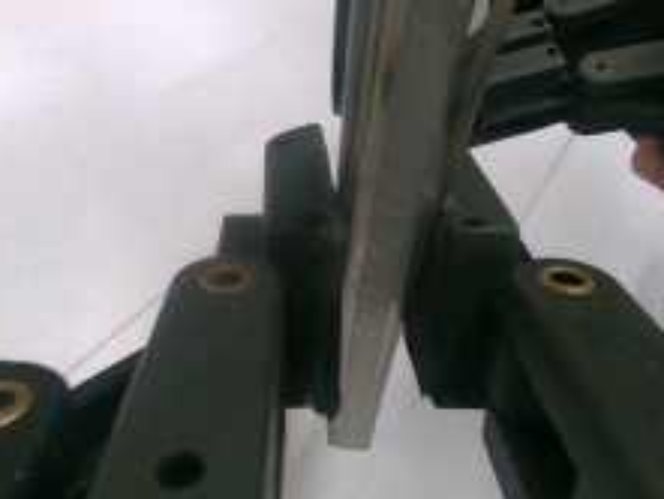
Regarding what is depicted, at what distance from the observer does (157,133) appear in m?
0.247

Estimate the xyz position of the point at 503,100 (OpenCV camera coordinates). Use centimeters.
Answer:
(4.2, -3.6, 16.0)

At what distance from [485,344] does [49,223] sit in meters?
0.163

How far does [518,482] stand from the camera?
3.09 inches

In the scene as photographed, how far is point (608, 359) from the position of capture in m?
0.067

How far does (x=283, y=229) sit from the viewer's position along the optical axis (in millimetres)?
86

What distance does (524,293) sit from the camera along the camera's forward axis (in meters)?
0.078

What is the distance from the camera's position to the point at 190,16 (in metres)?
0.292

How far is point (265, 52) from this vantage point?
308 millimetres

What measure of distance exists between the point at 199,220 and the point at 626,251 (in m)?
0.272

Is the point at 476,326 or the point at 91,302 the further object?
the point at 91,302

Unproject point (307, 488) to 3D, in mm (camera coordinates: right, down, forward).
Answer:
(-8, 76, 208)

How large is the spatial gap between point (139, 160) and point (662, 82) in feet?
0.557

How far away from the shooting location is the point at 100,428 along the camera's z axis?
7.2 centimetres

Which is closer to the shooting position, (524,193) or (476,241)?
(476,241)

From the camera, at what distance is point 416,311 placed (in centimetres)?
9.4

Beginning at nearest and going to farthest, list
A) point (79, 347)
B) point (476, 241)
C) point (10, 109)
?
point (476, 241) < point (79, 347) < point (10, 109)

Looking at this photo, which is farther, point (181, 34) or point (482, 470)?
point (181, 34)

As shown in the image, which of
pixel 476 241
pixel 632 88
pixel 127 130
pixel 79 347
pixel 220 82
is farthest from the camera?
pixel 220 82

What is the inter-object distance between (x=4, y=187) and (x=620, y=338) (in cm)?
19.2

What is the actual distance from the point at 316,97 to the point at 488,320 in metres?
0.239

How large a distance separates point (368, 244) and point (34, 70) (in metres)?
0.194

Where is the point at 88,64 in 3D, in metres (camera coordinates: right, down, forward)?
(-0.094, -0.071, 0.247)
